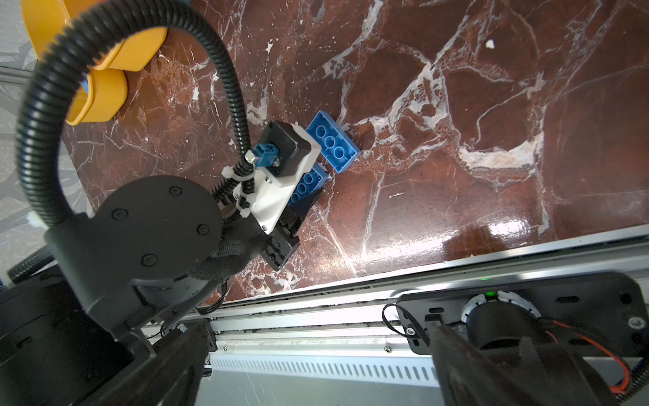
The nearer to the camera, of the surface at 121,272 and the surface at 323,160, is the surface at 121,272.
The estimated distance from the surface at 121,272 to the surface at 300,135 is 0.13 m.
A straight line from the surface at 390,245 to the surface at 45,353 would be 0.29 m long.
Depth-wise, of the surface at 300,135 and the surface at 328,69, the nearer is the surface at 300,135.
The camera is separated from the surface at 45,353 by 0.13 m.
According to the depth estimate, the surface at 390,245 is 0.28 m from the camera.
